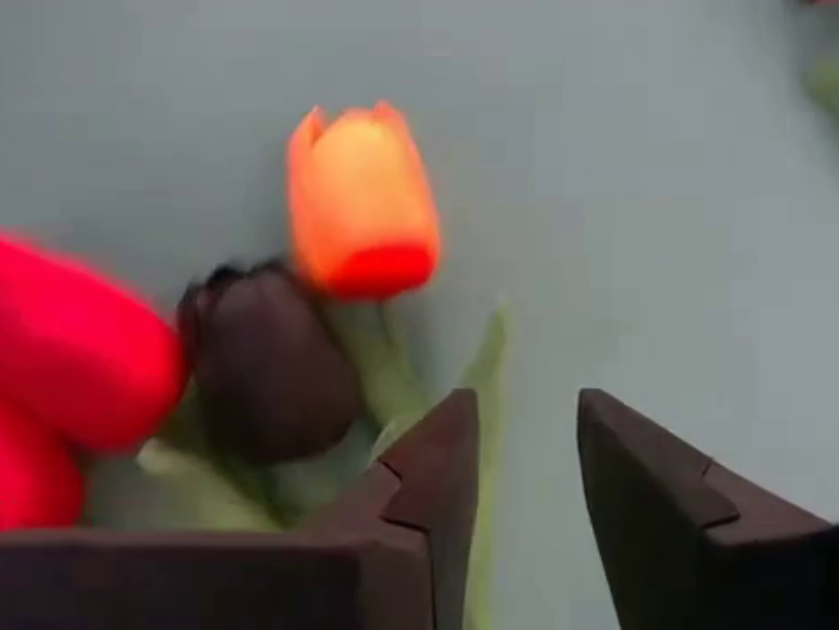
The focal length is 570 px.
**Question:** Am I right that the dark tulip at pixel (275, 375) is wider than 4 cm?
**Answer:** no

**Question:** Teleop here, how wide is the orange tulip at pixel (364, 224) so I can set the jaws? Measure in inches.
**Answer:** The real-world width of the orange tulip at pixel (364, 224) is close to 1.3 in.

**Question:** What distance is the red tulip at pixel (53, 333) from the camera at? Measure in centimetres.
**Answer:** The z-distance from the camera to the red tulip at pixel (53, 333) is 10.2 cm.

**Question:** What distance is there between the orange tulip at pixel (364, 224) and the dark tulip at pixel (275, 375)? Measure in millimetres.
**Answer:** Measured point to point, the orange tulip at pixel (364, 224) and the dark tulip at pixel (275, 375) are 37 mm apart.

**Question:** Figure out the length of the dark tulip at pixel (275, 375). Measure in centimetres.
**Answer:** The physical length of the dark tulip at pixel (275, 375) comes to roughly 4.1 cm.

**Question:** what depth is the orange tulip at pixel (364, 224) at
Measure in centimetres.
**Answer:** Relative to the camera, the orange tulip at pixel (364, 224) sits at a depth of 12.4 cm.

